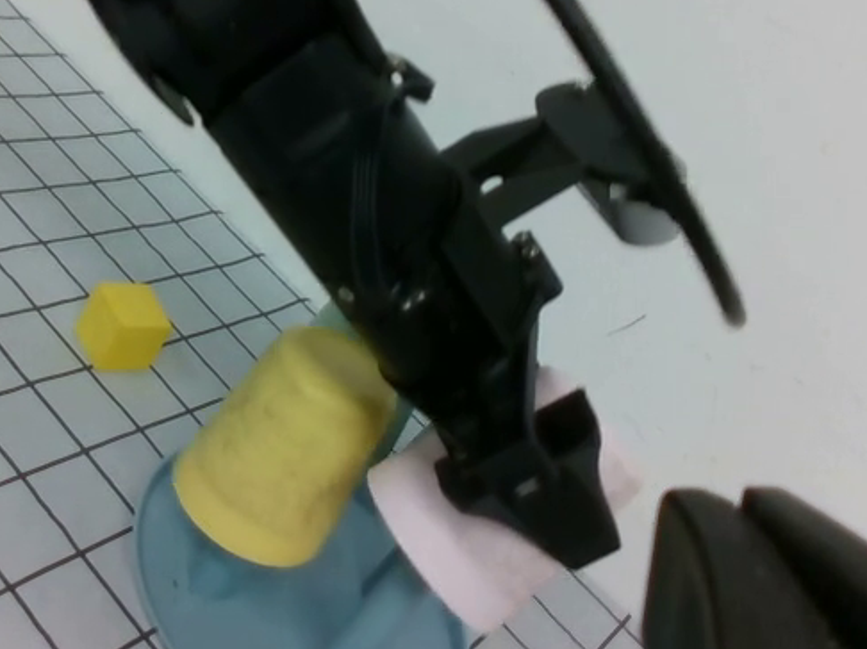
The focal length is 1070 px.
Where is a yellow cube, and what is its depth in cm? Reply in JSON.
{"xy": [123, 325], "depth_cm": 51.7}
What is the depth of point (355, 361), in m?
0.401
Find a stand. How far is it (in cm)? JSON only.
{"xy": [195, 585], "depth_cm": 44.7}
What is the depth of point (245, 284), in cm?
65.5
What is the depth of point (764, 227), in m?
0.497
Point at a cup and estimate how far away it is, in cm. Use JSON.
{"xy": [457, 550], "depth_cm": 35.8}
